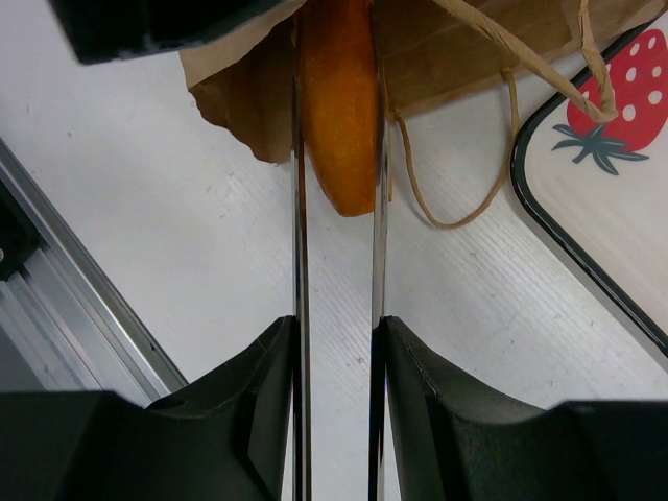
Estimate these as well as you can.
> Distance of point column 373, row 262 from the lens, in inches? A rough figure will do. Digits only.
11
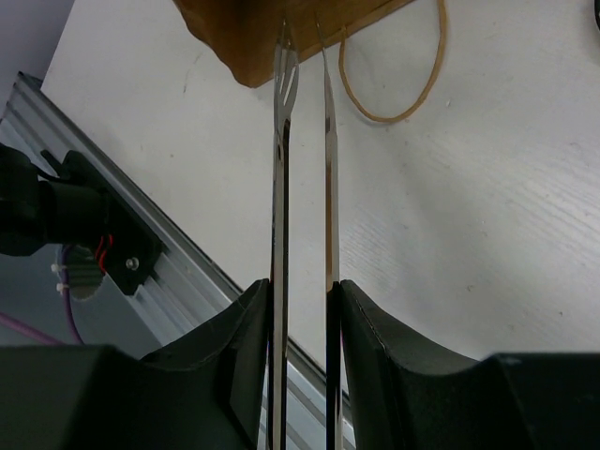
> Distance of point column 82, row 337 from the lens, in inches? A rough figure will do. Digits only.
17
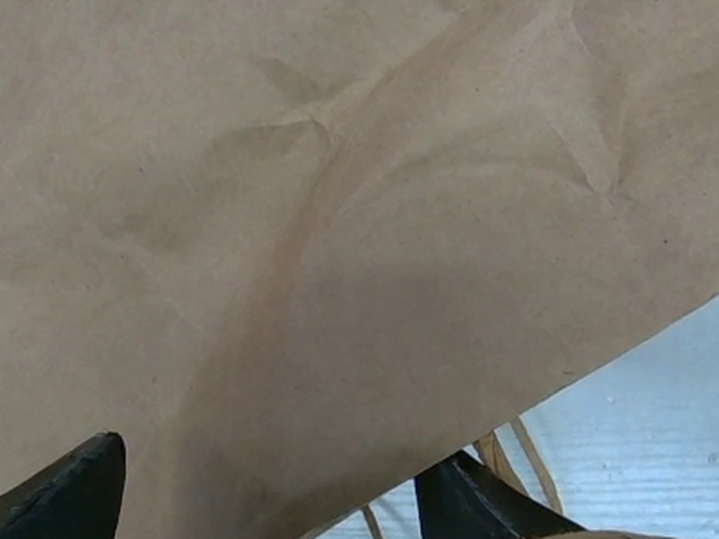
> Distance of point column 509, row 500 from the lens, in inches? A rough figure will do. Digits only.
4
